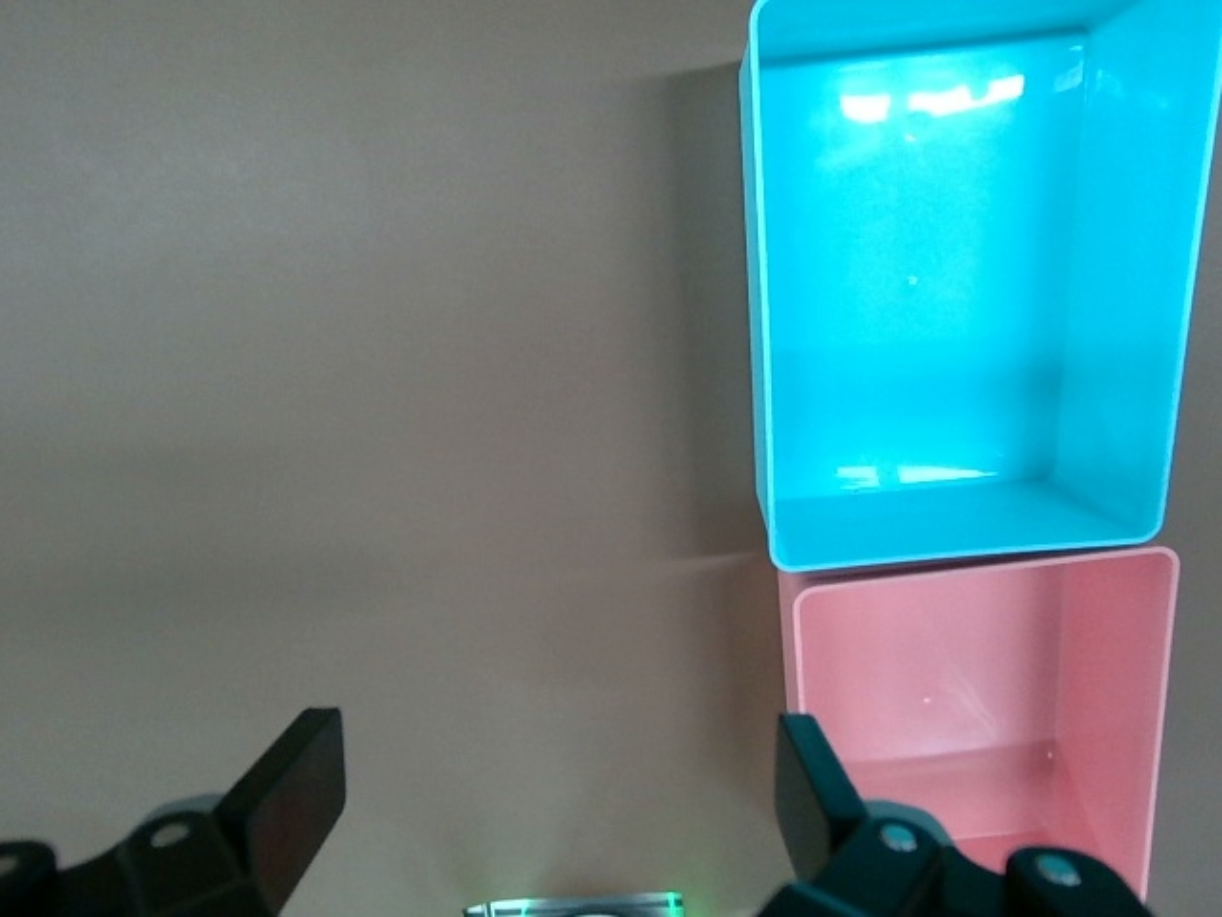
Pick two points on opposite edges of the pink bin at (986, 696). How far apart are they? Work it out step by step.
Real span ≈ 24.9 cm
Edges: (788, 684), (1162, 722)
Span in the image = √((1162 − 788)² + (722 − 684)²) = 376 px
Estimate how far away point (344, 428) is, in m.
0.525
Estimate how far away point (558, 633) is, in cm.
56.9
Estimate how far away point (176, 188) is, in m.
0.481
